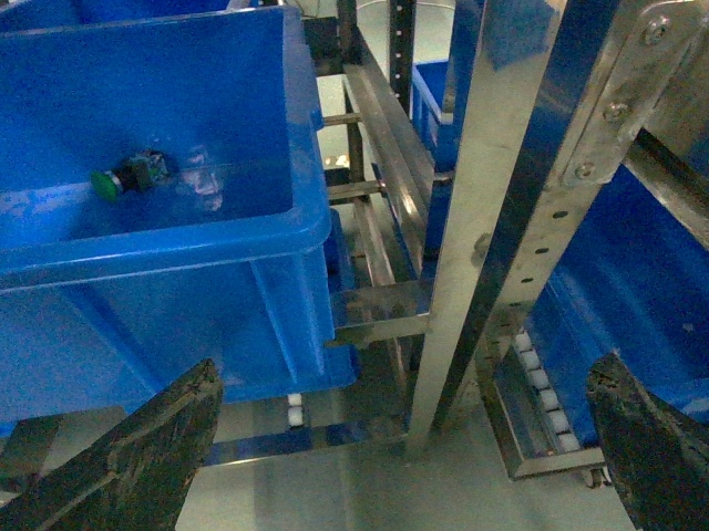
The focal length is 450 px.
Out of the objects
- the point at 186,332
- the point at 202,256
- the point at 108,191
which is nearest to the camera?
the point at 202,256

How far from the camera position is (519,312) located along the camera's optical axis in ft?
1.583

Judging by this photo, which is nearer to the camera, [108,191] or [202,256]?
[202,256]

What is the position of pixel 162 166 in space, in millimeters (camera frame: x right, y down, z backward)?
(-239, -131, -528)

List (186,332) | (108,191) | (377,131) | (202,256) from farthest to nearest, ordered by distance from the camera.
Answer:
1. (377,131)
2. (108,191)
3. (186,332)
4. (202,256)

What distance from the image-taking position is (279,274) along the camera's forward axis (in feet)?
0.767

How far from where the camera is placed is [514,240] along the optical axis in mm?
384

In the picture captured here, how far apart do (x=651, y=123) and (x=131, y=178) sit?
1.671 ft

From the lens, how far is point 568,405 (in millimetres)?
679

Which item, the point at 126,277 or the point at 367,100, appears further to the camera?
the point at 367,100

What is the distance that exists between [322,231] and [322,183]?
3.3cm

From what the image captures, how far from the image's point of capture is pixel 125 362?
0.260 meters

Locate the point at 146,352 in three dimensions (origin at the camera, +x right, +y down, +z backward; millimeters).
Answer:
(-133, 47, -272)

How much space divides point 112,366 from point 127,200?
0.312 metres

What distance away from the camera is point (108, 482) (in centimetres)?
6.5

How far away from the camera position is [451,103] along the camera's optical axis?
0.258 meters

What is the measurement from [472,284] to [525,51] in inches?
7.77

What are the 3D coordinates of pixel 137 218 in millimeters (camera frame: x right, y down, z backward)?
(-256, -65, -503)

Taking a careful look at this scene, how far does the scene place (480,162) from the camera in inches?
10.37

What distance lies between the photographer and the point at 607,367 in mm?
93

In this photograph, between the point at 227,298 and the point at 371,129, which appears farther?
the point at 371,129

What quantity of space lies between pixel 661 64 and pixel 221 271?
0.274 m

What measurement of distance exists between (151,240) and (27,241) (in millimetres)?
401
